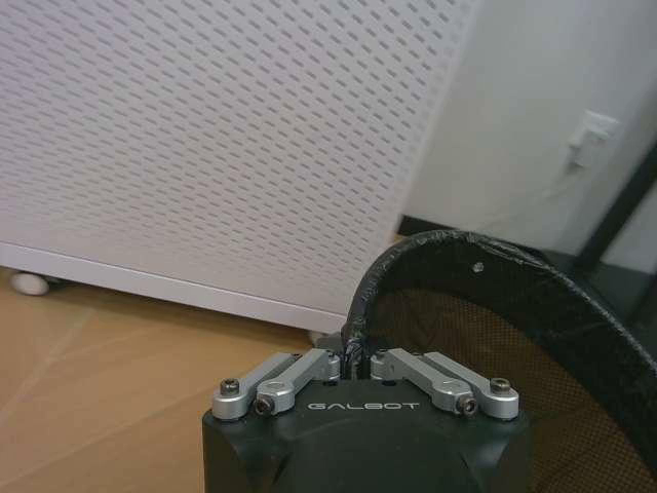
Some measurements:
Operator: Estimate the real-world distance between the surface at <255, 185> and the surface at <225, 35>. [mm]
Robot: 167mm.
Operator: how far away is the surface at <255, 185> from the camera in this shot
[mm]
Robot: 454mm.
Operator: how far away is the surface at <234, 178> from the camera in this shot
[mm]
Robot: 450mm.
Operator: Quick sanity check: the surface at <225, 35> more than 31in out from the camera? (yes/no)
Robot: No.
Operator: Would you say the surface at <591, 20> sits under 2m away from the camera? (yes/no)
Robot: Yes.
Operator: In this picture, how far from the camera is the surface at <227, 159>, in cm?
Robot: 44.2cm.
